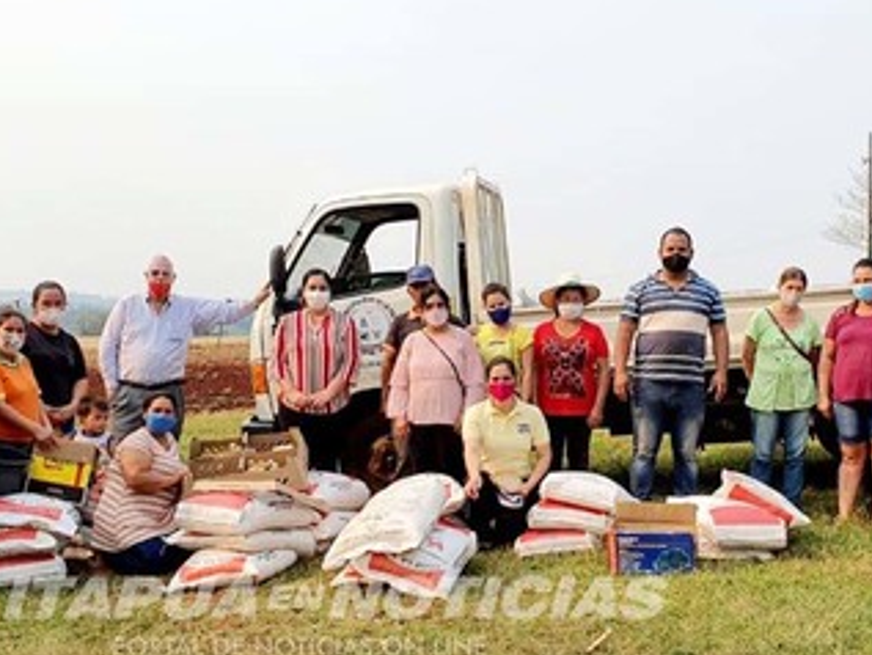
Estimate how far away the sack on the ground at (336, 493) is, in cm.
578.9
